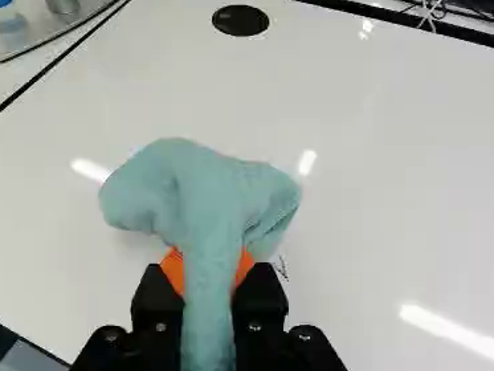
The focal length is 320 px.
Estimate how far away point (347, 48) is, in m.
0.45
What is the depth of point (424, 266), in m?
0.28
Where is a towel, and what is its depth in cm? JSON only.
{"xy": [212, 204], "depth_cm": 14.2}
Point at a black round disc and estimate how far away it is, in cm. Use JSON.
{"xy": [244, 21], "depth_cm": 48.4}
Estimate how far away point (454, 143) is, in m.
0.35
